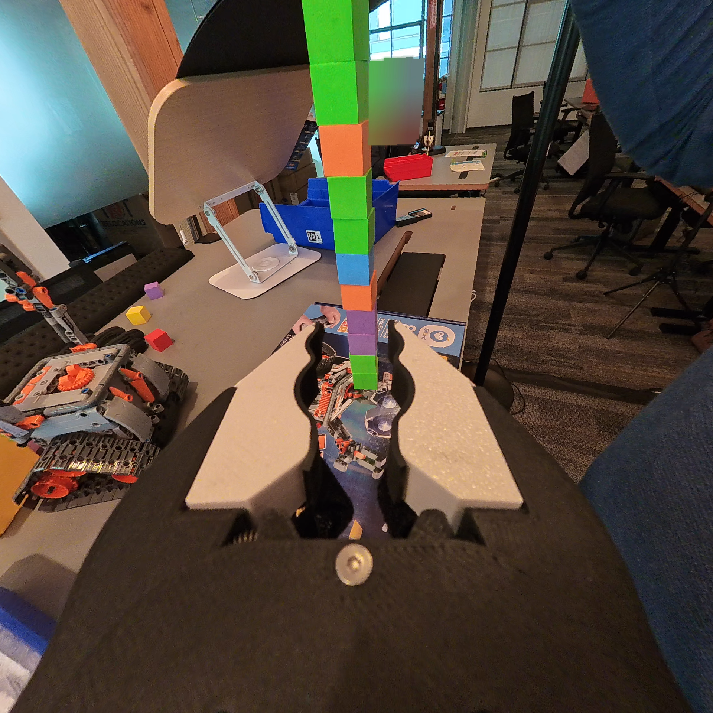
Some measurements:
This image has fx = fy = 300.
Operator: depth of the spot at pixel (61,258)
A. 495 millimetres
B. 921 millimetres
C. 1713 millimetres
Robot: C
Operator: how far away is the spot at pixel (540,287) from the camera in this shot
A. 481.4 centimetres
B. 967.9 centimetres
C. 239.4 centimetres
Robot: C
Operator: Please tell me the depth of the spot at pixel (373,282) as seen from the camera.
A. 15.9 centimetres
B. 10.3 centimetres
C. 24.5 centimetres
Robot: C
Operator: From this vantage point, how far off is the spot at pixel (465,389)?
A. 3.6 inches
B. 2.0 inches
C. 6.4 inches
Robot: A
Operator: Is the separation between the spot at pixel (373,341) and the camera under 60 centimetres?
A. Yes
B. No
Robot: A
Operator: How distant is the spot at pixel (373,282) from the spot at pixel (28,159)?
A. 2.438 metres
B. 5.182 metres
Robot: A
